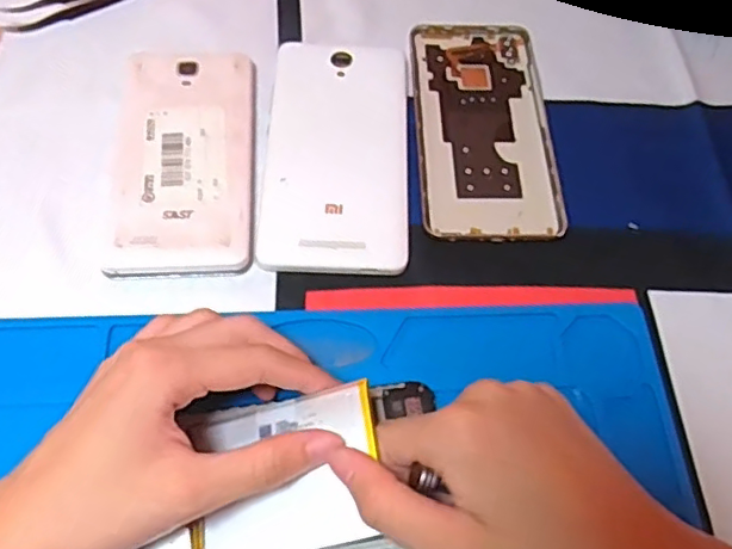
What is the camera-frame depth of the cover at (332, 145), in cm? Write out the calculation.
Edges: (330, 45), (330, 273)
Actual span across the view: about 12.3 cm
Span in pixels = 273 - 45 = 228 px
Focal length: about 680 px
Depth = focal length * actual span / span in pixels = 680 * 12.3 / 228 = 36.7 cm
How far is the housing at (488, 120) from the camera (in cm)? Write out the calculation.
Edges: (479, 24), (497, 241)
Actual span across the view: about 12.4 cm
Span in pixels = sqrt((497 - 479)^2 + (241 - 24)^2) = 218 px
Depth = focal length * actual span / span in pixels = 680 * 12.4 / 218 = 38.7 cm
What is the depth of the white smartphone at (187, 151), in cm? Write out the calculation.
Edges: (181, 55), (181, 275)
Actual span across the view: about 11.6 cm
Span in pixels = 275 - 55 = 220 px
Depth = focal length * actual span / span in pixels = 680 * 11.6 / 220 = 35.9 cm
